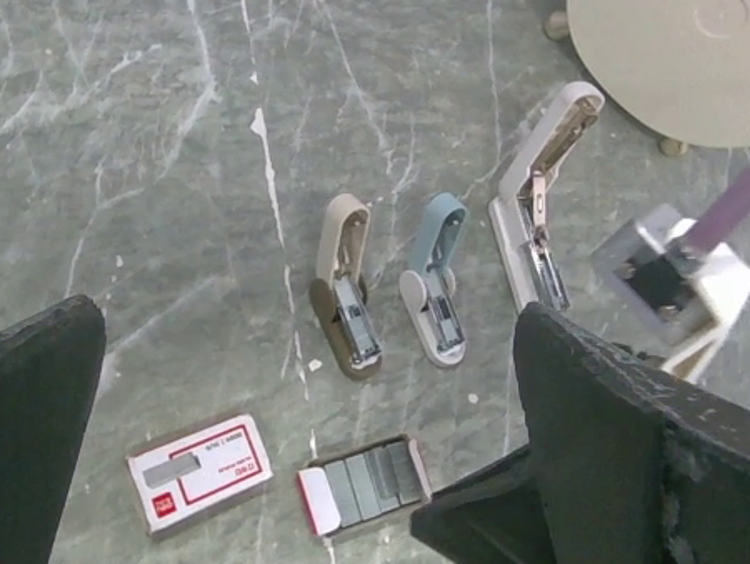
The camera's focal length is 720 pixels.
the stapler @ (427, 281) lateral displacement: right by 0.06 m
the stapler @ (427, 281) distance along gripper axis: 0.19 m
